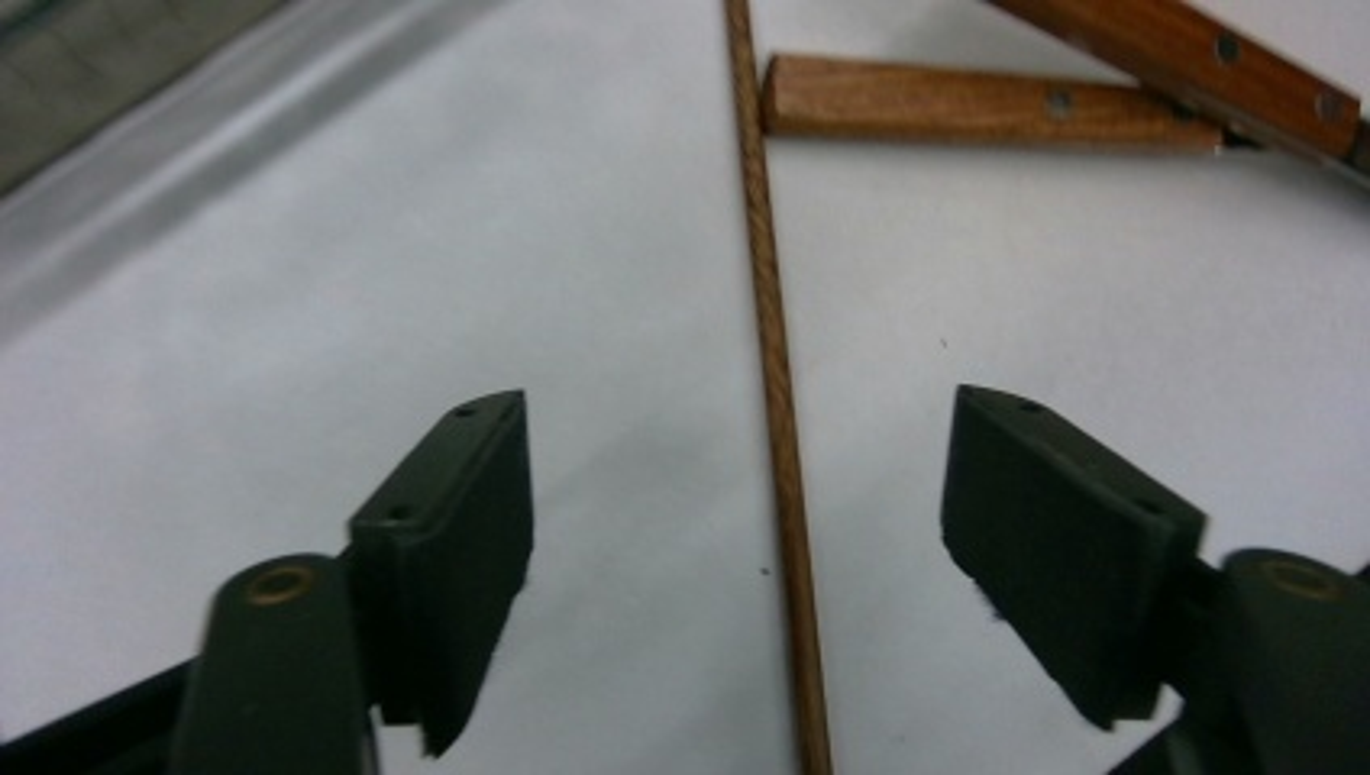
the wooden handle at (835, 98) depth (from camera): 15 centimeters
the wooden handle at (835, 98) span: 9 centimeters
